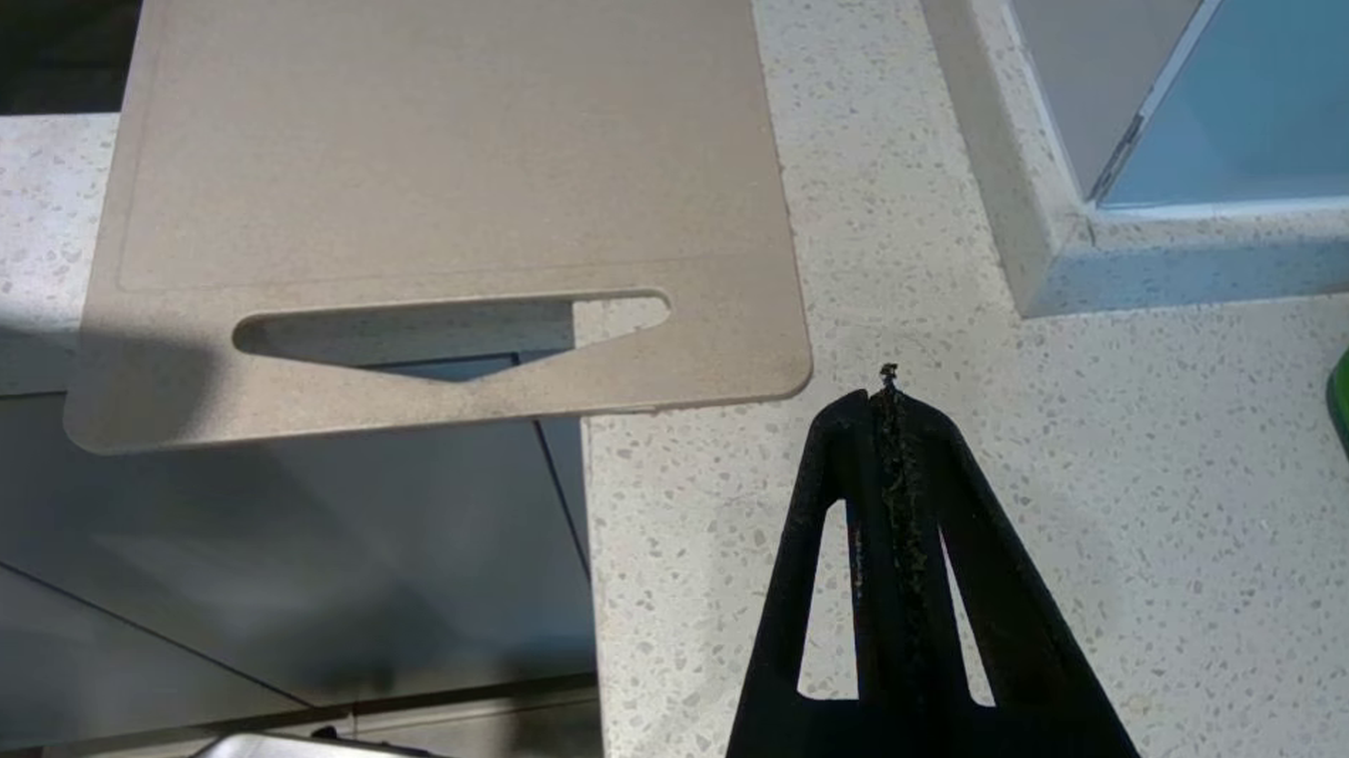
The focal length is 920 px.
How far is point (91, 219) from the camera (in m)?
0.340
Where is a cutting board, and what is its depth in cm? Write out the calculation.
Position in the image: (449, 152)
Opposite edges: (106, 200), (774, 145)
Size in the image = √((774 − 106)² + (200 − 145)²) = 670 px
True size ≈ 24.6 cm
Distance = focal length × true size / size in the image = 920 × 24.6 / 670 = 33.8 cm
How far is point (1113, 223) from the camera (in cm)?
35.4
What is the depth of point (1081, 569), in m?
0.327
